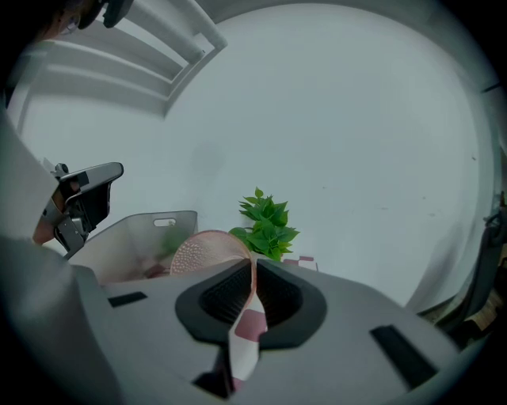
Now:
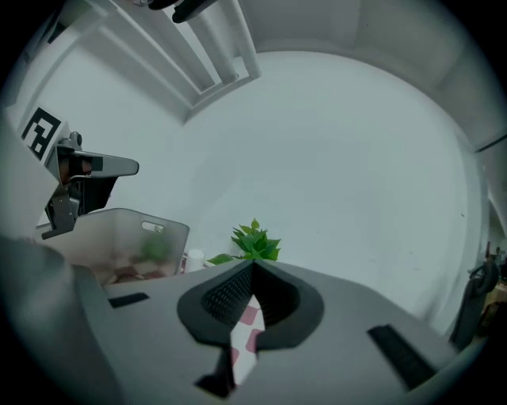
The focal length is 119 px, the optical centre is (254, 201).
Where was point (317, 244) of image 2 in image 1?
[325, 201]
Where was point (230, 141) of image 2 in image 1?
[215, 118]
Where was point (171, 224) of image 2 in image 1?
[180, 214]
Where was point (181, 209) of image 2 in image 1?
[188, 198]
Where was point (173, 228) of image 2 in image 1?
[184, 217]
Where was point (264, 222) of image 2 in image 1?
[268, 189]
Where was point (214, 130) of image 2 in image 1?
[195, 113]
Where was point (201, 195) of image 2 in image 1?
[202, 180]
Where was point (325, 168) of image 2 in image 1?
[319, 120]
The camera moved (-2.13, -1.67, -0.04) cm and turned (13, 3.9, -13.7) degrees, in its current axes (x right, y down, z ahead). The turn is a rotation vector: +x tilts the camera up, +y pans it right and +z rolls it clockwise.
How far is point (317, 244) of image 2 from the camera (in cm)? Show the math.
Match in image 1: (325, 201)
Lens distortion: too large to triangulate
Estimated depth: about 44.6 cm
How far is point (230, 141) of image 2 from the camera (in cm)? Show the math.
Match in image 1: (215, 118)
Lens distortion: too large to triangulate
Estimated depth: about 59.4 cm
